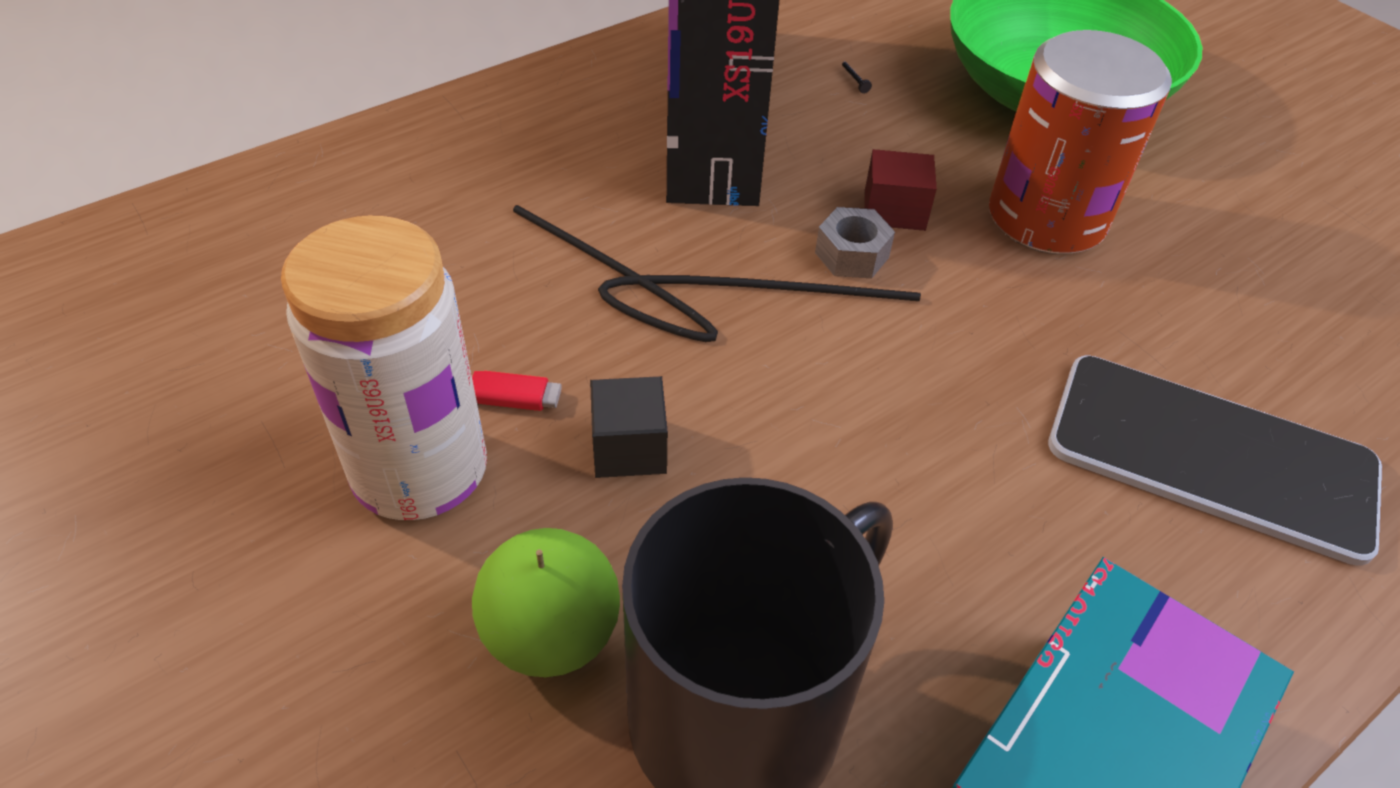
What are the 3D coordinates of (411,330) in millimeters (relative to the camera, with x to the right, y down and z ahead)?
(-112, -25, 403)

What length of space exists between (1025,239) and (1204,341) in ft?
0.380

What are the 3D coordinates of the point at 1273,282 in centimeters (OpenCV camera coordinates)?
(34.2, -6.7, 61.8)

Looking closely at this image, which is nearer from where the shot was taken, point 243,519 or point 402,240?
point 402,240

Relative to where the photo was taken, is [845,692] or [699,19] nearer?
[845,692]

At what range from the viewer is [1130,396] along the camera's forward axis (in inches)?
21.39

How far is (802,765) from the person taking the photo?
370mm

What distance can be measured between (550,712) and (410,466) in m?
0.121

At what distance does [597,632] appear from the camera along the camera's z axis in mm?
413

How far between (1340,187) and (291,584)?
679mm

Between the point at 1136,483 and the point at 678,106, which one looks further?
the point at 678,106

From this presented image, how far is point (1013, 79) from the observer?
665 millimetres

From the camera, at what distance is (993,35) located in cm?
76.2

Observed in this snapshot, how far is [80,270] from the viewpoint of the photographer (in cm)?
58.9

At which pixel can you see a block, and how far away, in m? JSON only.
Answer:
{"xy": [901, 188], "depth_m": 0.616}

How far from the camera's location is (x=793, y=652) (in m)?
0.446

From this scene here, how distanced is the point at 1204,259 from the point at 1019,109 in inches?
5.98

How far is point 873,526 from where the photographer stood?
0.390 m
